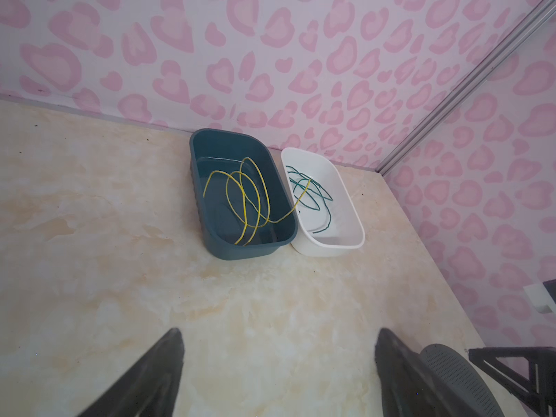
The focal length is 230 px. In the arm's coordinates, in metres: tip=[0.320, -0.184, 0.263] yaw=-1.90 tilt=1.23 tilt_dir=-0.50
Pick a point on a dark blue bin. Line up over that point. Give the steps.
Dark blue bin: pixel (220, 148)
Going straight down, the gripper lands at: (173, 399)
Gap right in the image ≈ -0.020 m (measured parallel to the ground, though from here the point appears right of the landing spot)
Gap up in the image ≈ 0.384 m
Image right, in the arm's axes = (cos(yaw), sin(yaw)) = (cos(-1.90), sin(-1.90)) = (-0.323, -0.946)
Image up, in the arm's axes = (-sin(yaw), cos(yaw)) = (0.946, -0.323)
Move = gap right · image right + gap up · image up = -0.020 · (-0.323, -0.946) + 0.384 · (0.946, -0.323) = (0.370, -0.105) m
New position = tip + move = (0.320, -0.184) + (0.370, -0.105) = (0.690, -0.289) m
Distance to move = √(0.370² + (-0.105)²) = 0.385 m
Lined up to begin with (within 0.02 m)? 0.385 ≥ 0.02, so no
